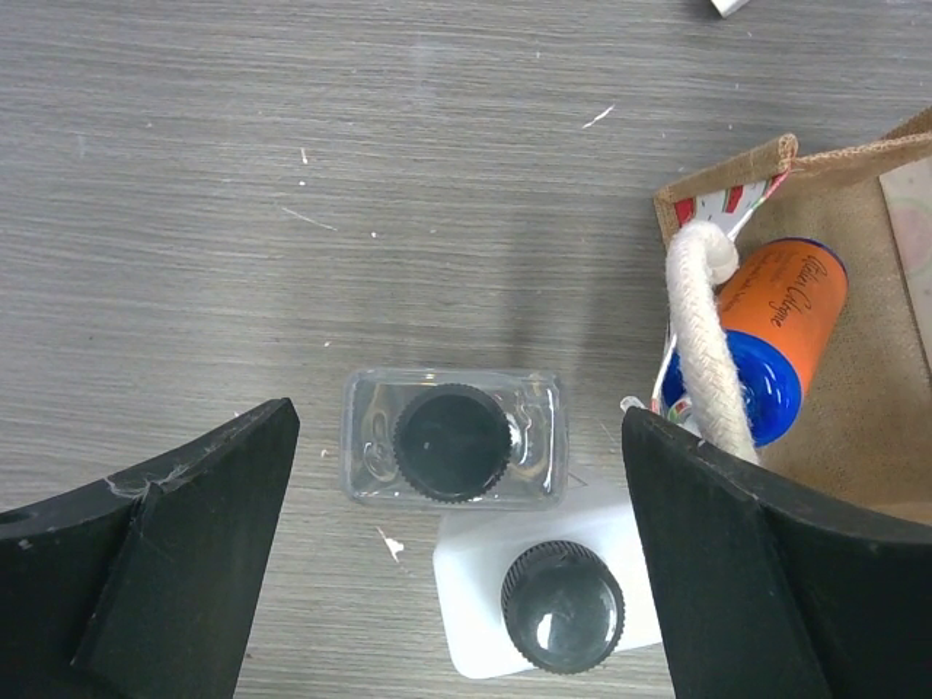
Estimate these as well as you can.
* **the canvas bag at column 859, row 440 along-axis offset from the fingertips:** 0.091 m
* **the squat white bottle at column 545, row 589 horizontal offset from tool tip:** right 0.024 m
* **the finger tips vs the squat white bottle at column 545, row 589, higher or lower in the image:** higher
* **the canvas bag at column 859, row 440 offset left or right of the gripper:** right 0.235 m
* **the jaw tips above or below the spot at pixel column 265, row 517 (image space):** above
